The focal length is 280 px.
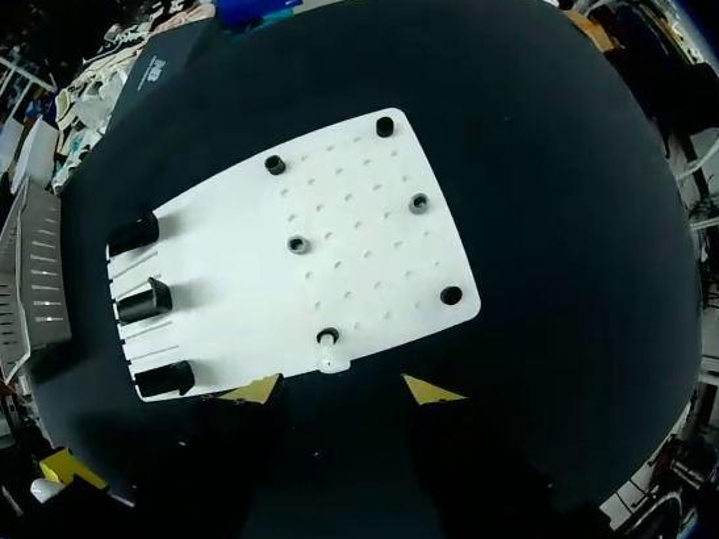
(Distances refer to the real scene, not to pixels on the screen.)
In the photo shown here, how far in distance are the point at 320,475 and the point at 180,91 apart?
1.302 feet

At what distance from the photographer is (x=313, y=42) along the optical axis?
0.658ft

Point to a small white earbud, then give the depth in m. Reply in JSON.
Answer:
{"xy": [330, 350], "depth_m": 0.173}

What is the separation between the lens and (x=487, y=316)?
0.175 m

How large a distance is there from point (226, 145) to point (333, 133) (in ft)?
0.307

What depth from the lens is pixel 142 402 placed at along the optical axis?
186mm

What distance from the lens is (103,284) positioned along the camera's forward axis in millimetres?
198

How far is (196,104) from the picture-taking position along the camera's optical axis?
8.03 inches

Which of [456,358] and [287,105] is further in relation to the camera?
[287,105]

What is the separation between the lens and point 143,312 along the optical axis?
16.1 cm

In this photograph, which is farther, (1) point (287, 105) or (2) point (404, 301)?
(1) point (287, 105)

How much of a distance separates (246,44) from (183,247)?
23.1 centimetres

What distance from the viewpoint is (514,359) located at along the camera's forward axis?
0.563ft

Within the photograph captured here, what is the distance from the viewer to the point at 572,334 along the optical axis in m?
0.169

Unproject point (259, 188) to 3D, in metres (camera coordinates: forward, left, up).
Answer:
(0.182, 0.070, 0.058)

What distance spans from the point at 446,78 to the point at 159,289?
27.9 cm

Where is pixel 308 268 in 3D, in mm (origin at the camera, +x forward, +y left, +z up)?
(177, 33, 0)
